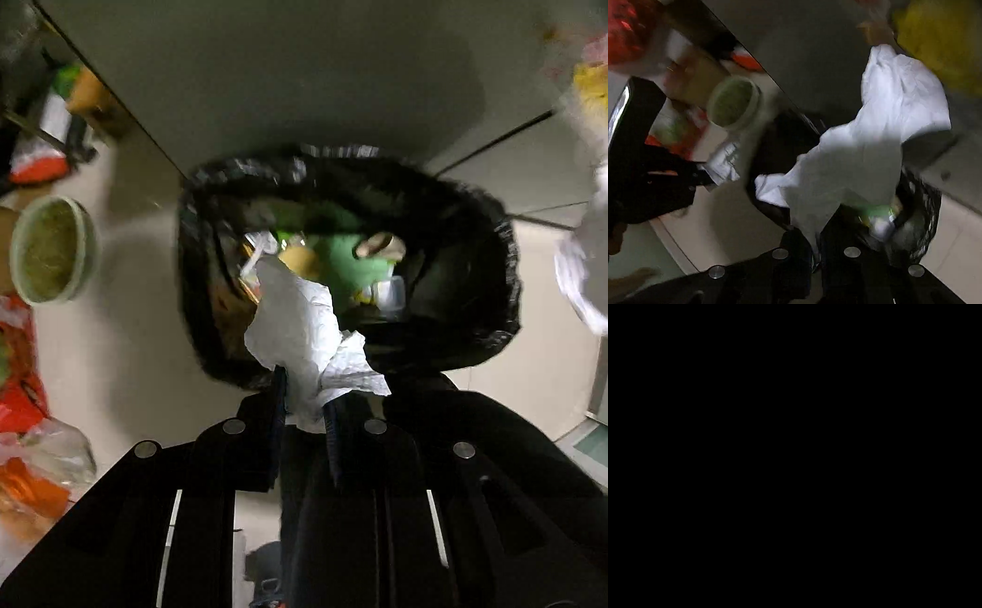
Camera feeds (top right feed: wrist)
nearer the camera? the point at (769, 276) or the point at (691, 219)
The point at (769, 276)
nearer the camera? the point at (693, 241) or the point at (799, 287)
The point at (799, 287)
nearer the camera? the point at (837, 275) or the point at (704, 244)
The point at (837, 275)
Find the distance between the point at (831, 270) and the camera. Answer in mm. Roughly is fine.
Approx. 69 mm
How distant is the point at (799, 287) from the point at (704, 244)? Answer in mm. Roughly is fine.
Approx. 924 mm
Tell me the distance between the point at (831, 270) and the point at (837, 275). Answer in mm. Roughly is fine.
Approx. 4 mm
